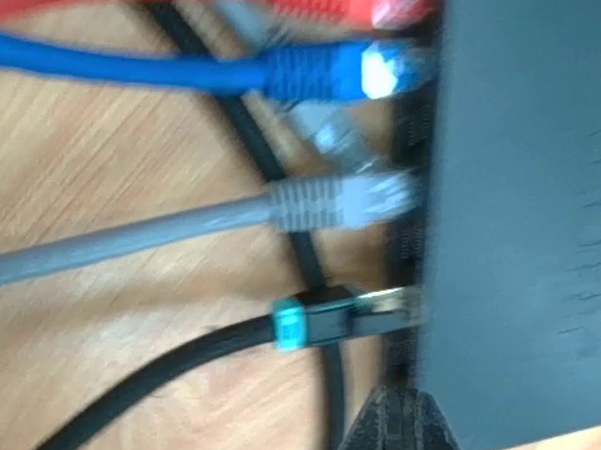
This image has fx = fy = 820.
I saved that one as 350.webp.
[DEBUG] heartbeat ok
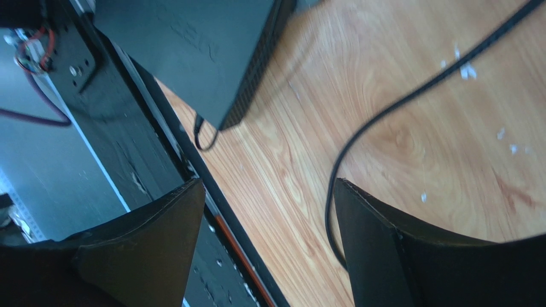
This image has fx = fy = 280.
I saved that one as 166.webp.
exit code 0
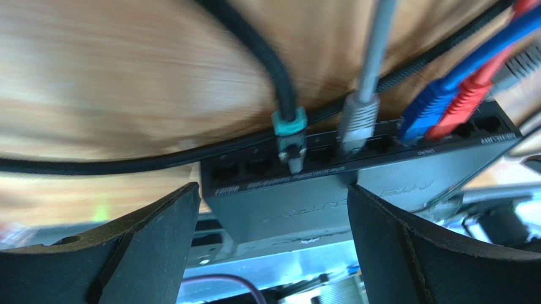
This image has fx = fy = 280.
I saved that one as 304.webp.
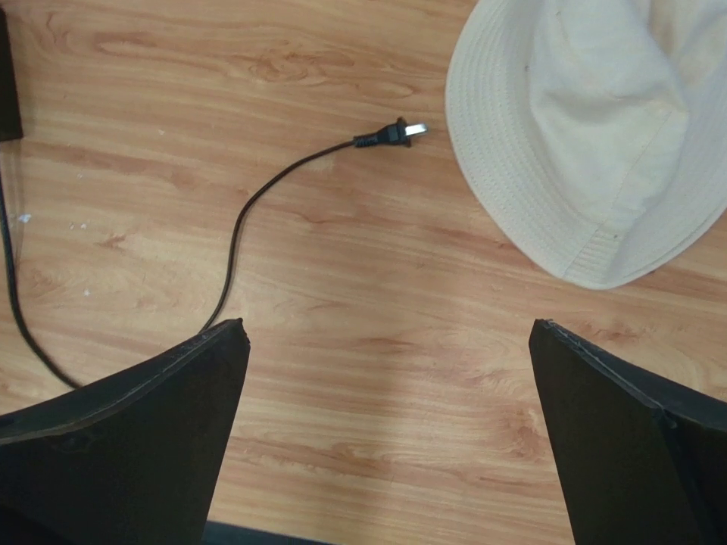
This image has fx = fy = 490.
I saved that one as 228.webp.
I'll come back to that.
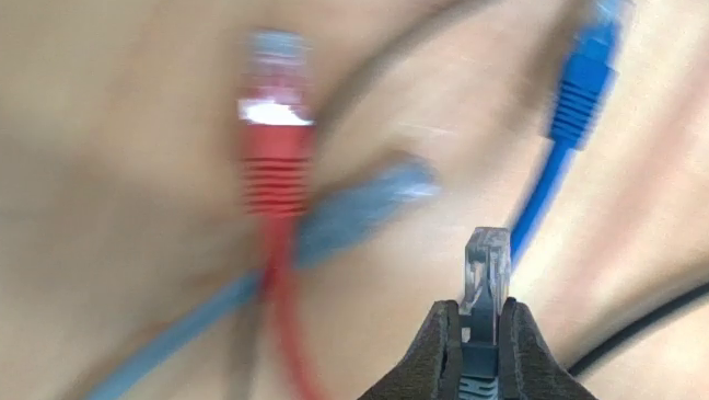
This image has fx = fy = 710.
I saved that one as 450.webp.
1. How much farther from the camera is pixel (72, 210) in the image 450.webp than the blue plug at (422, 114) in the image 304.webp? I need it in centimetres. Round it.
6 cm
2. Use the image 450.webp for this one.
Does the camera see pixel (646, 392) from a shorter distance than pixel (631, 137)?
nope
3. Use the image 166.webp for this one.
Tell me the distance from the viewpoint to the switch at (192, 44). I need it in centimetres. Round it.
approx. 19 cm
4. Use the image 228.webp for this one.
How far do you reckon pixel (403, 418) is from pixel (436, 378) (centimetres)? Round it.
approx. 4 cm
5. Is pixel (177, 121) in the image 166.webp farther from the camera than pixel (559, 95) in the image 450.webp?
yep
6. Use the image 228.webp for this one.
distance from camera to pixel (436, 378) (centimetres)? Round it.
approx. 38 cm
